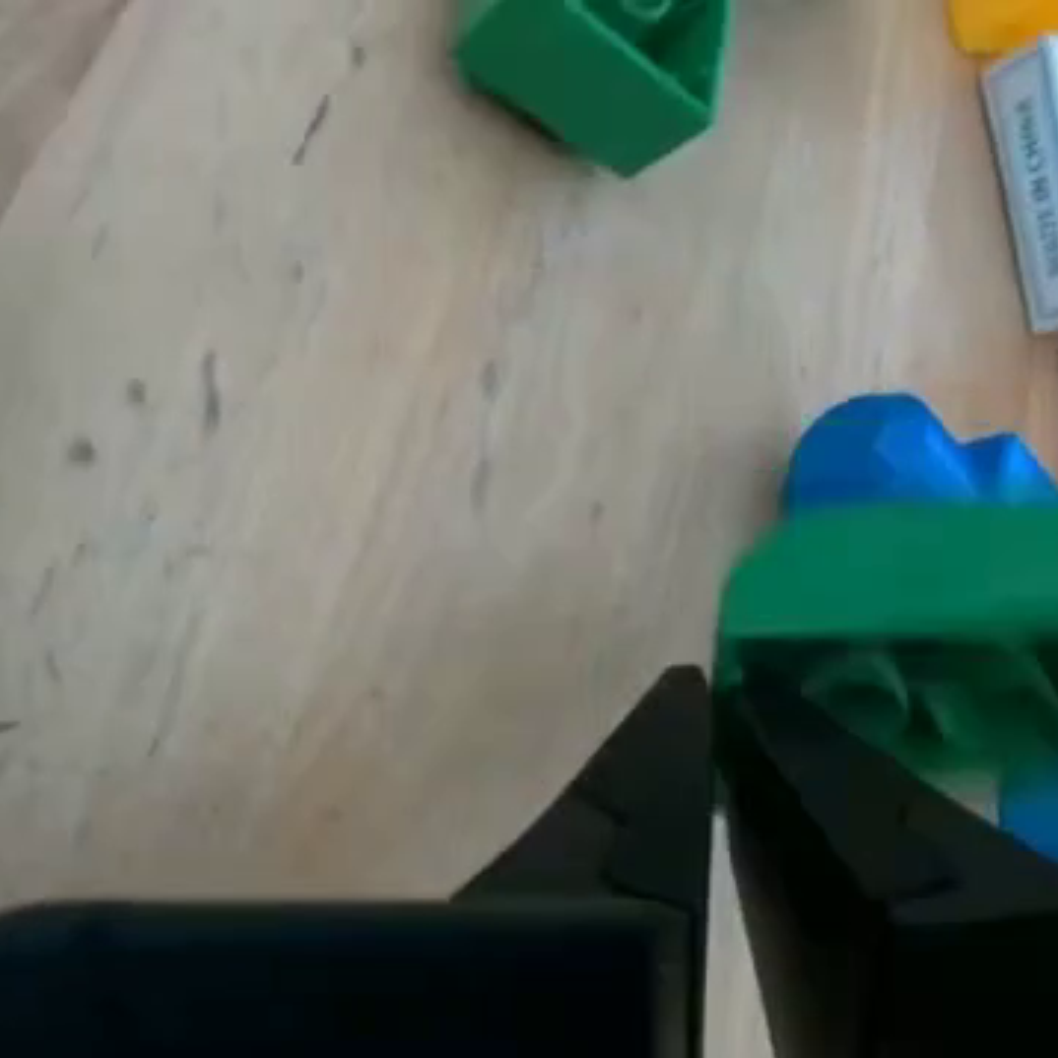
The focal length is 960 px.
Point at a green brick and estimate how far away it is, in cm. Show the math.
Location: (601, 69)
Edge pixels: (480, 88), (716, 88)
Apparent span = 716 − 480 = 236 px
Actual span ≈ 3.2 cm
Depth = focal length × actual span / apparent span = 960 × 3.2 / 236 = 13.0 cm
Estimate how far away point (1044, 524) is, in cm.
12.1
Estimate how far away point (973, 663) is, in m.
0.112
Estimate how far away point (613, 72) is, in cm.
12.3
